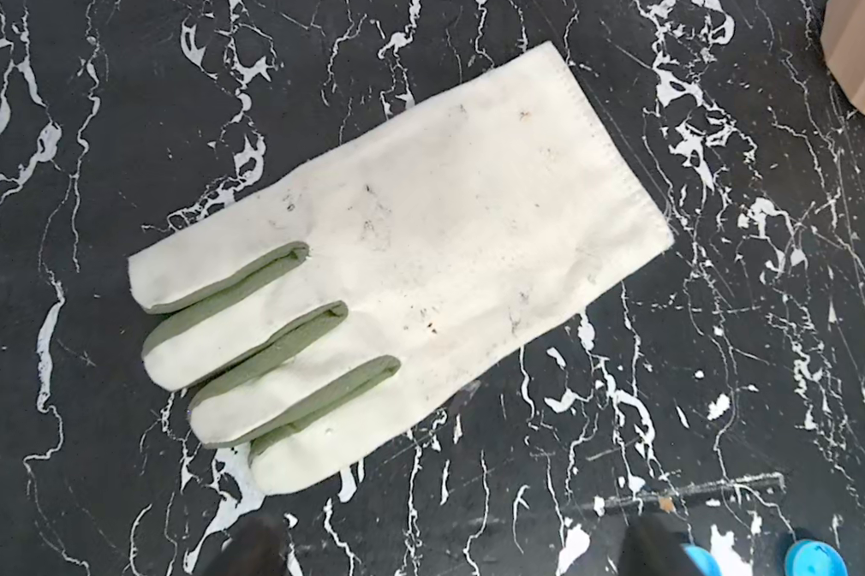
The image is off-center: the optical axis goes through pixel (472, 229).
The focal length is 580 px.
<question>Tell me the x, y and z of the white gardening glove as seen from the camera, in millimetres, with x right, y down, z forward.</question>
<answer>(-49, 29, 285)</answer>
